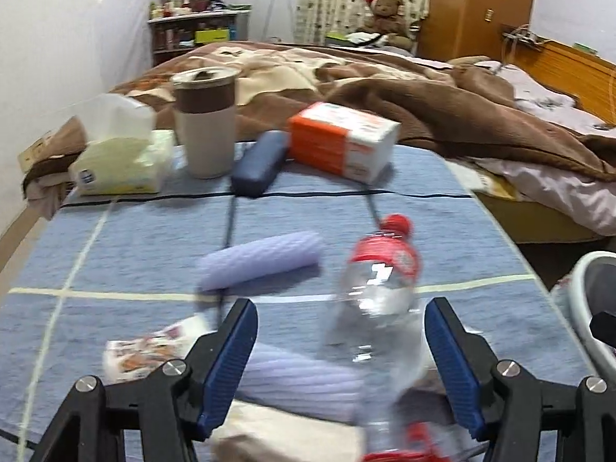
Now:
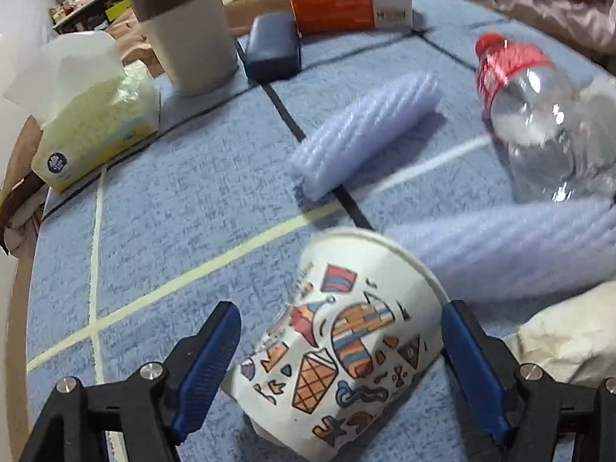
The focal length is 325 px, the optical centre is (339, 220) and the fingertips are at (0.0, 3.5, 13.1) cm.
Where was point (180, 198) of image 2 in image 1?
[144, 249]
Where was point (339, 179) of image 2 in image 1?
[223, 284]
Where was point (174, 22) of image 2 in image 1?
[197, 121]
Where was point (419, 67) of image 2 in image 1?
[342, 223]
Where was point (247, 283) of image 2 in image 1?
[149, 315]
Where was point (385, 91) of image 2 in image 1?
[280, 239]
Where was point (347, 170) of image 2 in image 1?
[229, 281]
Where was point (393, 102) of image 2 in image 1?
[276, 250]
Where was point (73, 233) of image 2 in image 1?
[78, 231]
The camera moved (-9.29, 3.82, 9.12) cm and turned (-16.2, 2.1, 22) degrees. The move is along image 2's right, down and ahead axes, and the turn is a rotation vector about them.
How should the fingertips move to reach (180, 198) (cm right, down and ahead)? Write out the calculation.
Same point in image 1: (144, 249)
Lens distortion: too large to triangulate
Estimated depth ≈ 19.2 cm
Right of the camera ≈ -10.3 cm
Down from the camera ≈ -1.4 cm
Offset = (right, down, depth) - fingertips = (-10.3, -1.4, 19.2) - (0.0, 3.5, 13.1) = (-10.3, -4.9, 6.1) cm
Between the fingers? no
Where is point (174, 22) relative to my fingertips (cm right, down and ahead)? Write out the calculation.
Same point in image 1: (197, 121)
Lens distortion: too large to triangulate
Estimated depth ≈ 21.3 cm
Right of the camera ≈ -14.2 cm
Down from the camera ≈ -17.0 cm
Offset = (right, down, depth) - fingertips = (-14.2, -17.0, 21.3) - (0.0, 3.5, 13.1) = (-14.2, -20.5, 8.2) cm
Between the fingers? no
